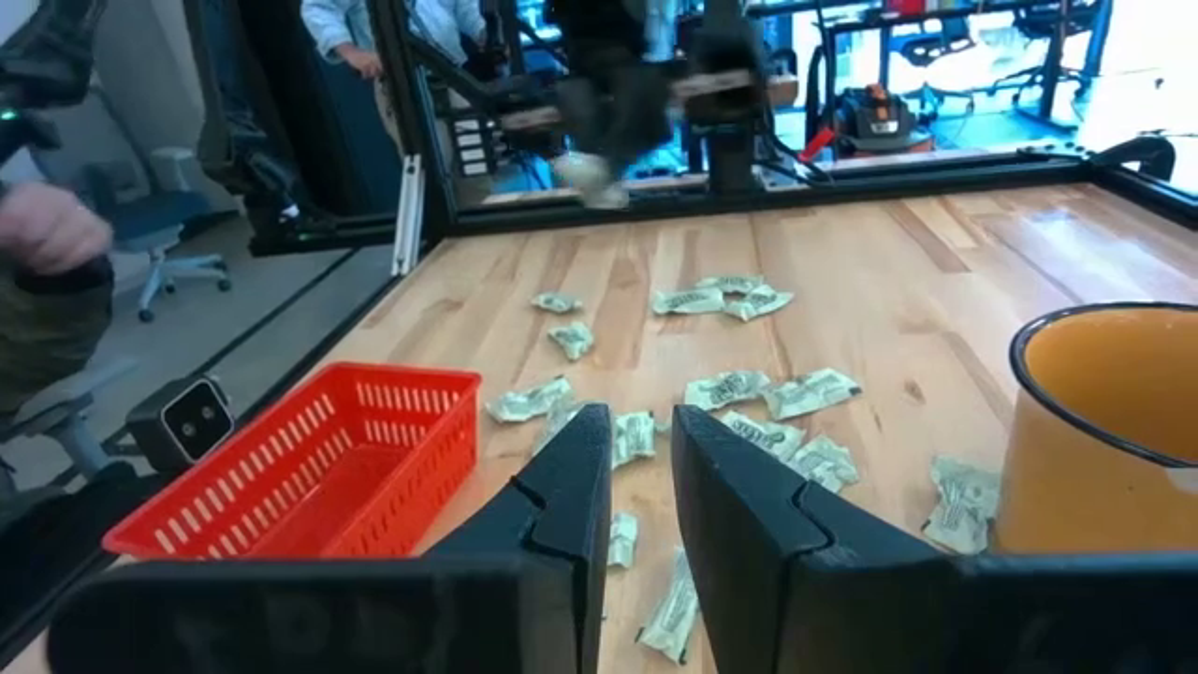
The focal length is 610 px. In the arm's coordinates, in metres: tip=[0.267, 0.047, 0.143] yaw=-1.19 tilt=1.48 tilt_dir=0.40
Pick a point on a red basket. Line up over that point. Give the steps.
Red basket: pixel (330, 483)
Where the gripper would land: below the image
Gap right in the image ≈ -0.196 m
Gap up in the image ≈ 0.195 m
Image right, in the arm's axes = (cos(yaw), sin(yaw)) = (cos(-1.19), sin(-1.19)) = (0.372, -0.928)
Image up, in the arm's axes = (-sin(yaw), cos(yaw)) = (0.928, 0.372)
Move = gap right × image right + gap up × image up = -0.196 × (0.372, -0.928) + 0.195 × (0.928, 0.372) = (0.108, 0.254) m
Goal = tip + move = (0.267, 0.047) + (0.108, 0.254) = (0.375, 0.301) m
Distance to move = √(0.108² + 0.254²) = 0.276 m
Lined up before the move (within 0.02 m)? 0.276 ≥ 0.02, so no
